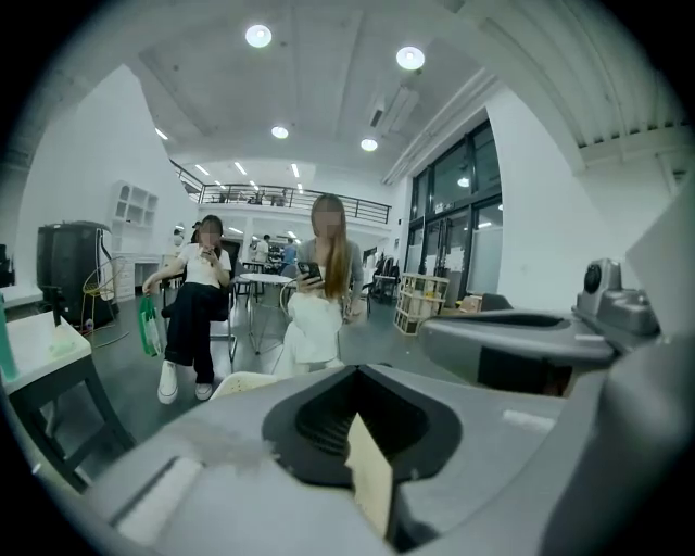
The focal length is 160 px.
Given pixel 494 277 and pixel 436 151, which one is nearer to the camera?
pixel 494 277

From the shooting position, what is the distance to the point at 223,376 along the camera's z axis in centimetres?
90.4

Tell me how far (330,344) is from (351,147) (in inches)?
241.41

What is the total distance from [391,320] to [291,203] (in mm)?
5542

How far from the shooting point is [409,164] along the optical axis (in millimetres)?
4532

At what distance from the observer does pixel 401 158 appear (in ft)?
14.147

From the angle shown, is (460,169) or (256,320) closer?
(256,320)

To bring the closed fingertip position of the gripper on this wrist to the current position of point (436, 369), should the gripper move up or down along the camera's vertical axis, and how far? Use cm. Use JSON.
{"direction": "down", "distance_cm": 79.7}

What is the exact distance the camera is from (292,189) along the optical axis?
5609 millimetres

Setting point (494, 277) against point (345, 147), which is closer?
point (494, 277)

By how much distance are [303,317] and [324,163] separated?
262.81 inches

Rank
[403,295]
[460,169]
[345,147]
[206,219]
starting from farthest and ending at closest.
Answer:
[345,147] → [460,169] → [403,295] → [206,219]

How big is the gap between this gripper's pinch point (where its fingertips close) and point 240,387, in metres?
0.277

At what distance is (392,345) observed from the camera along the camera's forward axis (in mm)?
1933

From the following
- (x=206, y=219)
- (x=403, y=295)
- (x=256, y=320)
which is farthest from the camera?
(x=403, y=295)

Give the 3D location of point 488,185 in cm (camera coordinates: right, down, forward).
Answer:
(262.5, -193.4, 236.6)

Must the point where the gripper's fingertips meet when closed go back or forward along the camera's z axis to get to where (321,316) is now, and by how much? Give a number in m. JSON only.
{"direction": "forward", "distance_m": 0.694}

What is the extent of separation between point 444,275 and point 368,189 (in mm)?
4550

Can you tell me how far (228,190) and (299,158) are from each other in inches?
119.50

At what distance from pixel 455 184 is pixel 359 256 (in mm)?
3968

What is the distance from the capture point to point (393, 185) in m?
5.894

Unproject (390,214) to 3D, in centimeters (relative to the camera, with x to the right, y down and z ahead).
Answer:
(147.1, -276.2, 611.5)

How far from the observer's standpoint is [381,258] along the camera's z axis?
5.650m

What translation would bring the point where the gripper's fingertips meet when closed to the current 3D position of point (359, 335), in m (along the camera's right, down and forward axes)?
(0.085, 0.643, 2.078)

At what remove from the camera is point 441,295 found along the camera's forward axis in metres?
2.266

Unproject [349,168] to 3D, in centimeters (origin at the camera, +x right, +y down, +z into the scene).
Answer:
(-15.5, -443.4, 553.6)

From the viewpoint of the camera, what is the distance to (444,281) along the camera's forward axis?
7.268 ft
